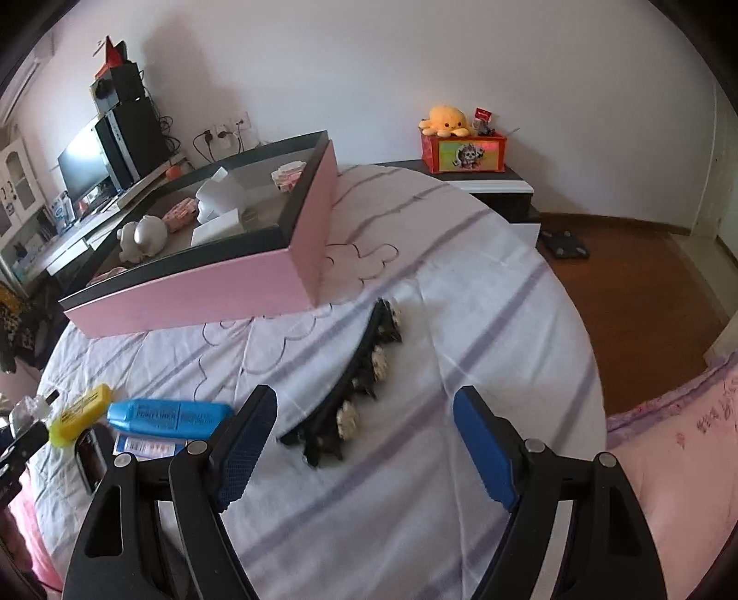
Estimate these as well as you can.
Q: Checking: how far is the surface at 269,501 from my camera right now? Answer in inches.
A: 3.9 inches.
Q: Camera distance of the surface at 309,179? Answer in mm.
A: 191 millimeters.
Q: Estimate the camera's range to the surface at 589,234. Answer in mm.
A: 1253 millimeters.
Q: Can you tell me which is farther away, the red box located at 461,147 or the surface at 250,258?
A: The red box located at 461,147.
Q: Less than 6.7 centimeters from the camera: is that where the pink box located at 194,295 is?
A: No.
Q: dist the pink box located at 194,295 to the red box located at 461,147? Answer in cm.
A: 108.6 centimeters.
